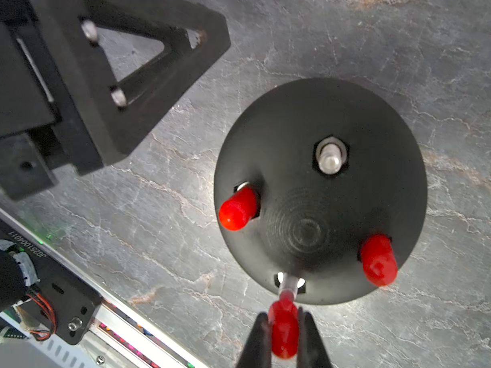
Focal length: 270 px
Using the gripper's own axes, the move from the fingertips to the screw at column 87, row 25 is 66 millimeters to the left, 90 millimeters up and 39 millimeters forward.
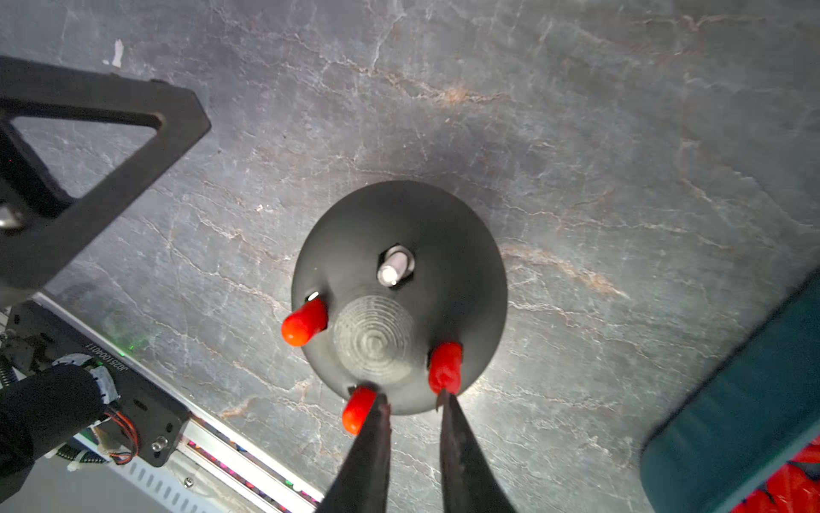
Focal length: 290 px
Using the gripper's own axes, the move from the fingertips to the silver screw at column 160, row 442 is 246 millimeters to the left, 193 millimeters down and 107 millimeters forward.
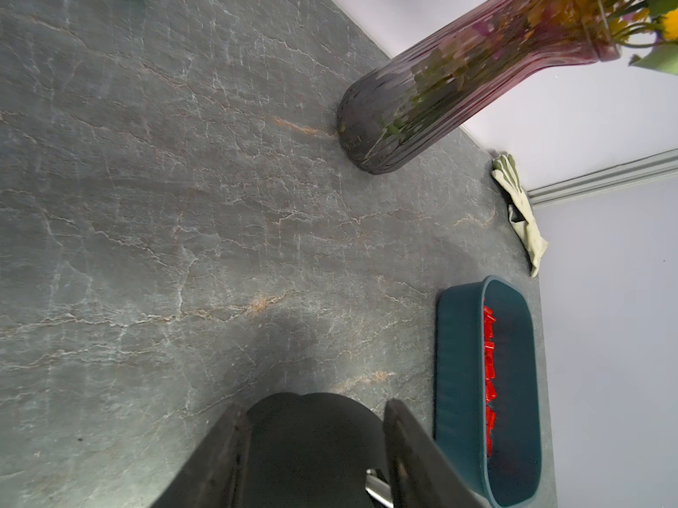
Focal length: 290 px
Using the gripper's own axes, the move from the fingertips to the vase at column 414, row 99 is 98 millimeters to the right, 86 millimeters up and 244 millimeters forward.
